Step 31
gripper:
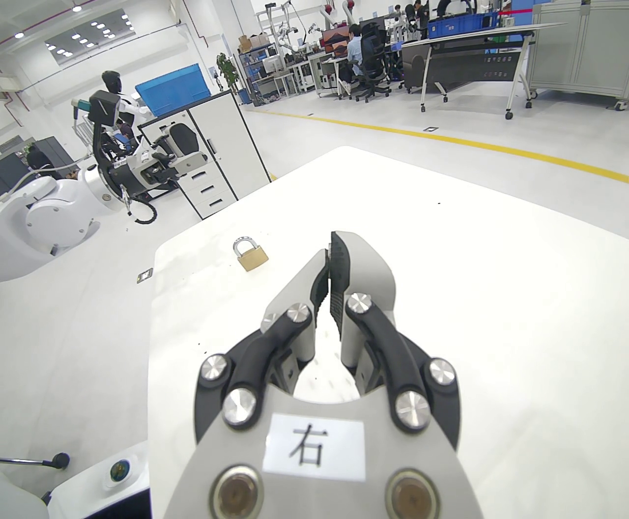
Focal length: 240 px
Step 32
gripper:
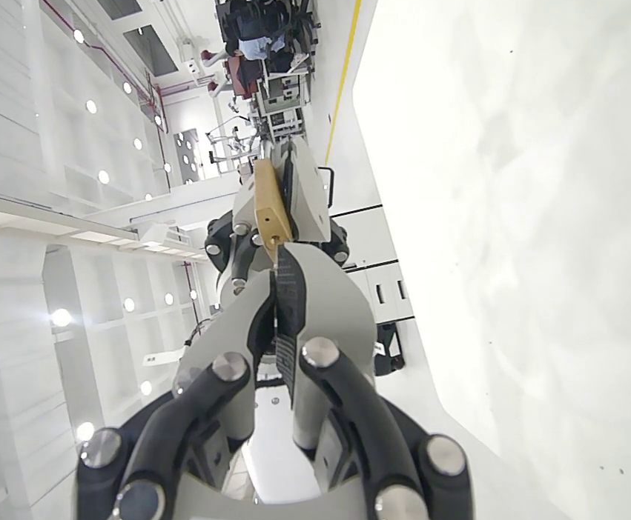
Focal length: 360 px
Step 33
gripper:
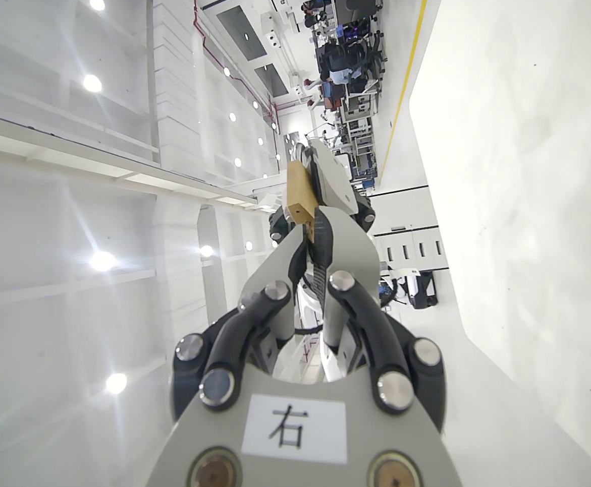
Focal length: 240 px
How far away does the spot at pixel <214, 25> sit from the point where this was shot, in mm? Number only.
4304
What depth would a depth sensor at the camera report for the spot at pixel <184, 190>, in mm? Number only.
3241
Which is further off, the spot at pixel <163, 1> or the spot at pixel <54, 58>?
spot at pixel <163, 1>
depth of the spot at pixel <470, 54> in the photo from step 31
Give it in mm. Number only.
2090
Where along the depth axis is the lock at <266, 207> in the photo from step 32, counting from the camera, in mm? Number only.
145
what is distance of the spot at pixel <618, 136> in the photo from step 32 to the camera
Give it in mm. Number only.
204
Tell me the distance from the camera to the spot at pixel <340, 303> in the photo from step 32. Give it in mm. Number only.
102
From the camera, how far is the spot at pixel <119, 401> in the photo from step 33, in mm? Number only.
2466
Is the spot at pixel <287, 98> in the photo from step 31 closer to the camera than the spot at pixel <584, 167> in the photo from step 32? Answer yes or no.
no
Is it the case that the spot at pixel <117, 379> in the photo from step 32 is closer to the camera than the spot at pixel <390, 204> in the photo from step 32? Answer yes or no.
no
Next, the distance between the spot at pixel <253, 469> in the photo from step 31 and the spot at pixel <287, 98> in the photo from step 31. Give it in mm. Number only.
6810
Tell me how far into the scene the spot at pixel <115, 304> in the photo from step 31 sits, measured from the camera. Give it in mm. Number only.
1723
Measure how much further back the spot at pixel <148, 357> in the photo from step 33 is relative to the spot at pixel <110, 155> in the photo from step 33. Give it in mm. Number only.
570
